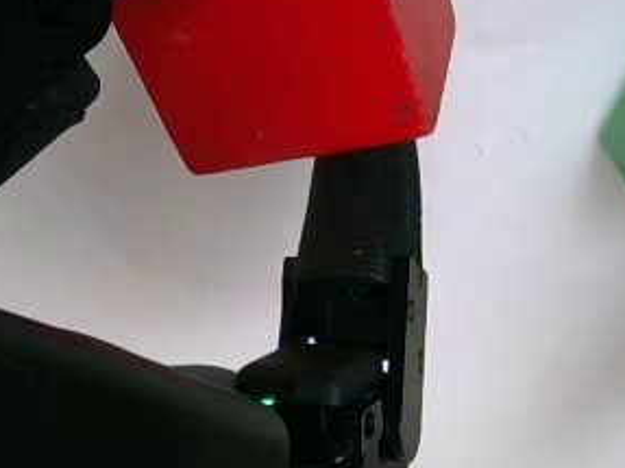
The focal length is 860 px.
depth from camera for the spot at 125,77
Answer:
The range from the camera to the spot at 125,77 is 24.0 centimetres.
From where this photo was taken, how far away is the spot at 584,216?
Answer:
The photo places the spot at 584,216 at a depth of 32.2 centimetres.
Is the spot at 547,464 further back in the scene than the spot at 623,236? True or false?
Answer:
true
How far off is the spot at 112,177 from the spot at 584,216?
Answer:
The spot at 584,216 and the spot at 112,177 are 17.1 centimetres apart.
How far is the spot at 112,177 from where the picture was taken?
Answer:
The spot at 112,177 sits 26.7 centimetres from the camera.
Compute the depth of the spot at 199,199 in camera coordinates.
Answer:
Relative to the camera, the spot at 199,199 sits at a depth of 28.1 centimetres.
